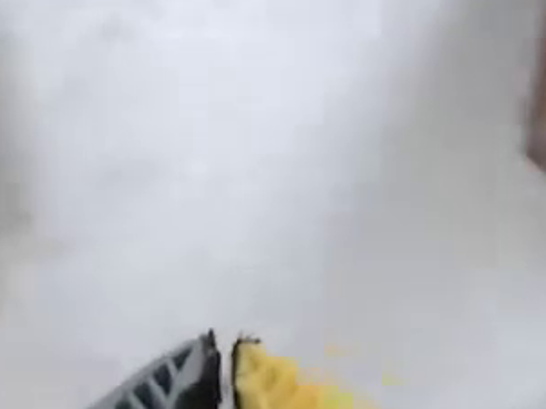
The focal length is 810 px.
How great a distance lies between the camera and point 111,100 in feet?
0.545

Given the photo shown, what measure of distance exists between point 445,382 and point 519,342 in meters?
0.016

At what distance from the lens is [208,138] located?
0.164 metres

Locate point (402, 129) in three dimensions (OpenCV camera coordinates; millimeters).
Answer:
(25, -15, 161)

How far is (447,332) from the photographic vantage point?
15.7 cm

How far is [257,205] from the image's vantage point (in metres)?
0.162

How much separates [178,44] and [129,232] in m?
0.039

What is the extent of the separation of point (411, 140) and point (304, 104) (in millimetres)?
22

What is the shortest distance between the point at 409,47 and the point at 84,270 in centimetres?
7.9

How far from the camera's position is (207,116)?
164mm

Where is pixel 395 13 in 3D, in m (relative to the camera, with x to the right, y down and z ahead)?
(0.024, -0.038, 0.162)

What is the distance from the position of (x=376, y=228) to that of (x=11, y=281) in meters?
0.075

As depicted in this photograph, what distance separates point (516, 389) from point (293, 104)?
0.070 meters

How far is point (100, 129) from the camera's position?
0.166m

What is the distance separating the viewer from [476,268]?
158 millimetres

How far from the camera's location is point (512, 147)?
0.158m

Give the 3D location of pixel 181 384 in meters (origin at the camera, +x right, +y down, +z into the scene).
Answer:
(-0.013, 0.026, 0.117)

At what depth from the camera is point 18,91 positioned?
168mm
